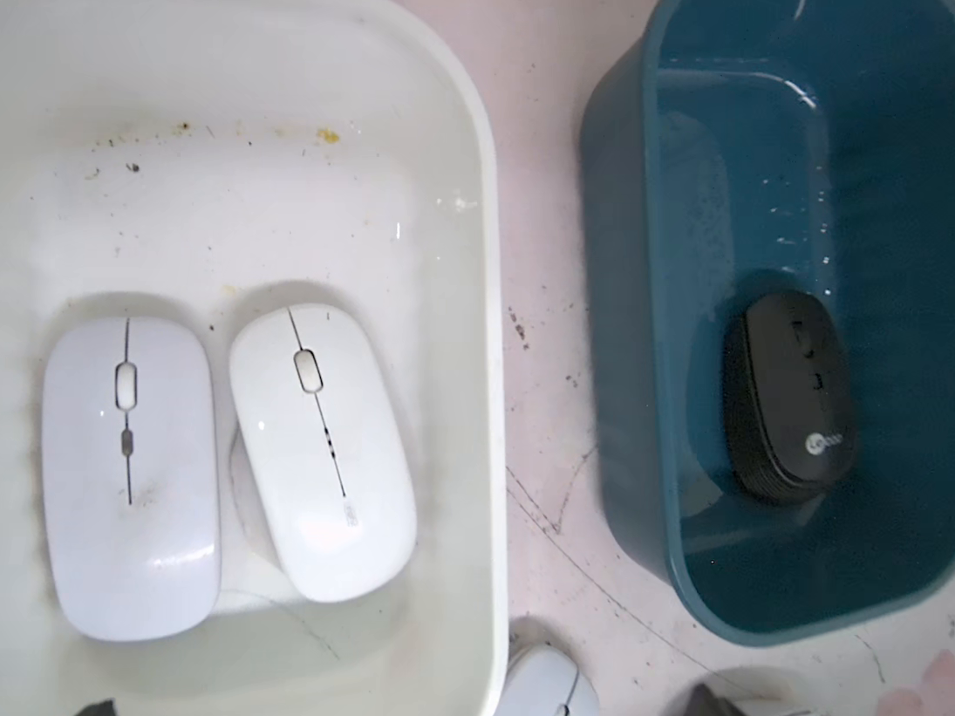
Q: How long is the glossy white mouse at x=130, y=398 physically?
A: 11.0 cm.
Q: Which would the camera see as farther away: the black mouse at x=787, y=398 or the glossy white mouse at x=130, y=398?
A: The black mouse.
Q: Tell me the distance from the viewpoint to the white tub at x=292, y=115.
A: 23.1 cm.
